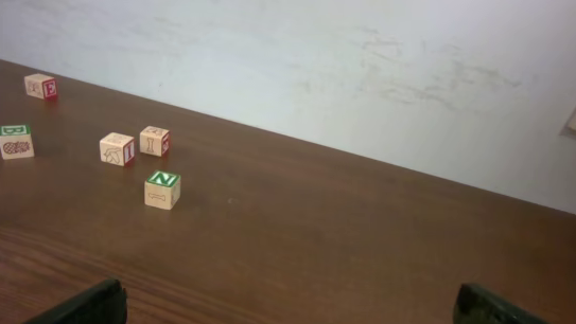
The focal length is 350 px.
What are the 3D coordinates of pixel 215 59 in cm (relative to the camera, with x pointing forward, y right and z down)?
(60.7, -12.6, -17.9)

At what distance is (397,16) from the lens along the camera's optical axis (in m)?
0.527

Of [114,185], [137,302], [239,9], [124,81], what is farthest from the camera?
[124,81]

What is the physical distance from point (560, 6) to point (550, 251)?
345 millimetres

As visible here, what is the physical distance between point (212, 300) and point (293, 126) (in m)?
0.395

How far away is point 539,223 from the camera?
543mm

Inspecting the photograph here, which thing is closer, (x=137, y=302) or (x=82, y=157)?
(x=137, y=302)

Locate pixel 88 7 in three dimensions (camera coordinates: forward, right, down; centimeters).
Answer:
(60.8, -35.0, -27.1)

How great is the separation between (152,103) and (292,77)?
267mm

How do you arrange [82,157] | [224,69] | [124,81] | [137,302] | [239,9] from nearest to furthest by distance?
[137,302], [82,157], [239,9], [224,69], [124,81]

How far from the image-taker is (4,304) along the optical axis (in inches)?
9.88

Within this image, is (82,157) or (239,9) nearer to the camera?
(82,157)

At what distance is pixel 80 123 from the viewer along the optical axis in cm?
52.0

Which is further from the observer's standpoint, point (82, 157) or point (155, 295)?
point (82, 157)

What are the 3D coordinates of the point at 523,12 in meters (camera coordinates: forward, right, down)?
(0.495, 0.338, -0.215)

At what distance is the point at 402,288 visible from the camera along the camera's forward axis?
13.83 inches

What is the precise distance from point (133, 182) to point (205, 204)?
9.4 cm

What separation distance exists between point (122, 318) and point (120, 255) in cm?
25.1

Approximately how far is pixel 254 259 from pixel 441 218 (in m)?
0.298

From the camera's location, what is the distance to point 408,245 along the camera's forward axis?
42.0 cm

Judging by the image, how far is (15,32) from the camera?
0.653m

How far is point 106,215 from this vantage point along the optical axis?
356 mm

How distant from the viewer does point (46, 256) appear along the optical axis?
0.295 m
